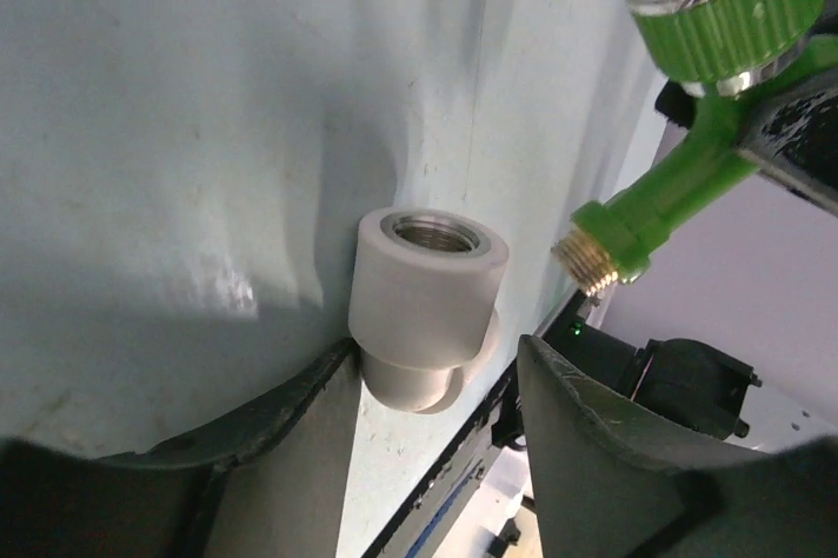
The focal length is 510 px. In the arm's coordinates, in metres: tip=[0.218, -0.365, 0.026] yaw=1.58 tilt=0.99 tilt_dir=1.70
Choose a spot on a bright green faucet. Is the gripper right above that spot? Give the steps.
Bright green faucet: pixel (732, 47)
Where the gripper would land: (377, 315)
Error right in the image: about 0.055 m
Error up in the image: about 0.076 m
Image right, in the arm's axes = (cos(yaw), sin(yaw)) = (cos(1.58), sin(1.58)) = (-0.009, 1.000)
Image up, in the arm's axes = (-sin(yaw), cos(yaw)) = (-1.000, -0.009)
Move = error right * image right + error up * image up = 0.055 * (-0.009, 1.000) + 0.076 * (-1.000, -0.009) = (-0.076, 0.054) m
New position = tip + move = (0.218, -0.365) + (-0.076, 0.054) = (0.142, -0.311) m
Length of the move = sqrt((-0.076)^2 + 0.054^2) = 0.093 m
Lined up (within 0.02 m)? 0.093 >= 0.02, so no
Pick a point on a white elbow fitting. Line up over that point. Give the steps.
White elbow fitting: pixel (431, 256)
Where the gripper would land: (377, 315)
Error right in the image: about -0.006 m, ignoring height (the point only appears right of the landing spot because of the viewpoint)
Error up in the image: about 0.041 m
Image right, in the arm's axes = (cos(yaw), sin(yaw)) = (cos(1.58), sin(1.58)) = (-0.009, 1.000)
Image up, in the arm's axes = (-sin(yaw), cos(yaw)) = (-1.000, -0.009)
Move = error right * image right + error up * image up = -0.006 * (-0.009, 1.000) + 0.041 * (-1.000, -0.009) = (-0.041, -0.006) m
New position = tip + move = (0.218, -0.365) + (-0.041, -0.006) = (0.177, -0.371) m
Length of the move = sqrt((-0.041)^2 + (-0.006)^2) = 0.041 m
Lined up to begin with (within 0.02 m)? 0.041 >= 0.02, so no
